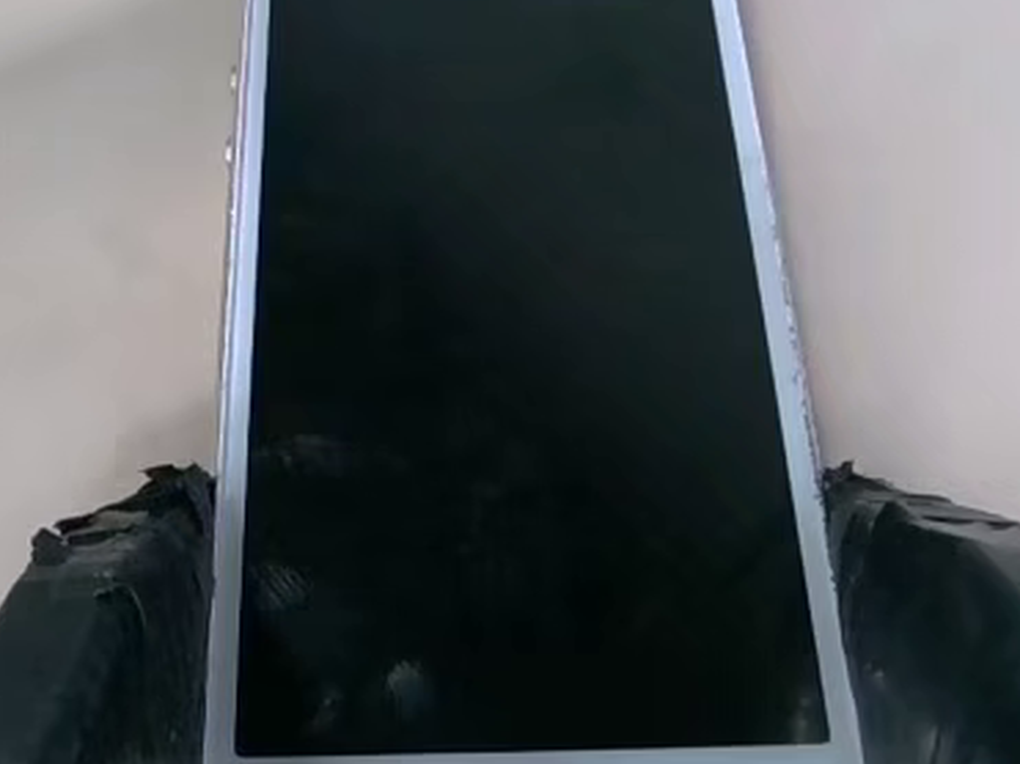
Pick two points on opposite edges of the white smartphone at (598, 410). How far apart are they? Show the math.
Actual size ≈ 5.7 cm
Edges: (222, 418), (802, 406)
Size in the image = √((802 − 222)² + (418 − 406)²) = 580 px
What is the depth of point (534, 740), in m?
0.092
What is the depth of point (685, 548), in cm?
10.0
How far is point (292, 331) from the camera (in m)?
0.109
